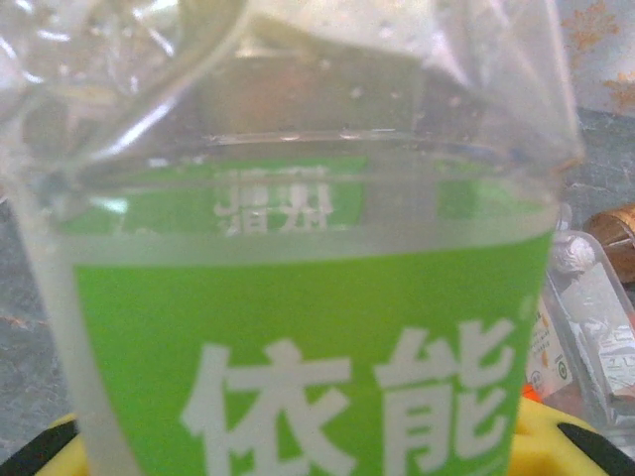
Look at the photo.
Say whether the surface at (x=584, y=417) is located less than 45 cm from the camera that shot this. Yes.
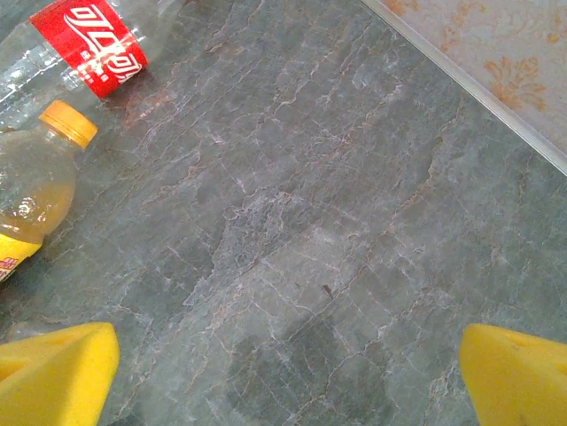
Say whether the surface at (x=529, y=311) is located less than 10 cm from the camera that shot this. No.
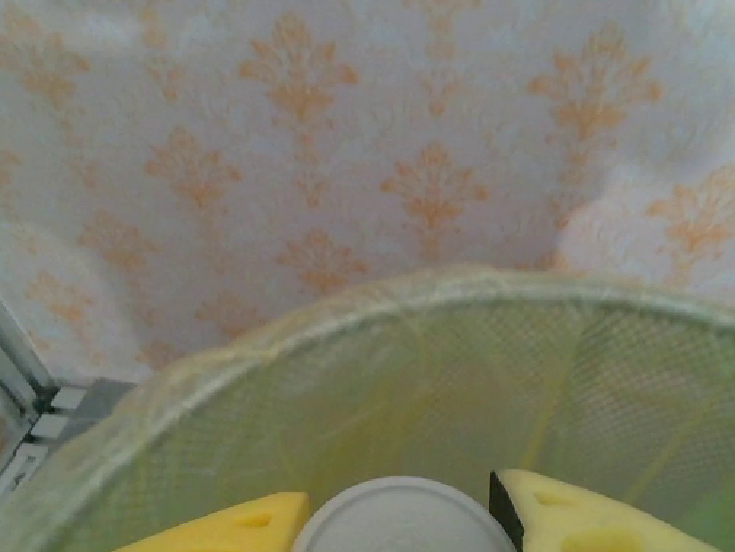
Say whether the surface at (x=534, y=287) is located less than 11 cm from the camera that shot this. No.
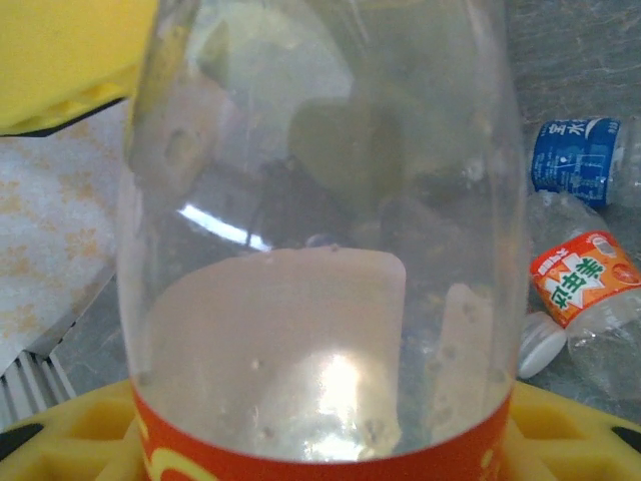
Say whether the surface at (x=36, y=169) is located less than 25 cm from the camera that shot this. No.
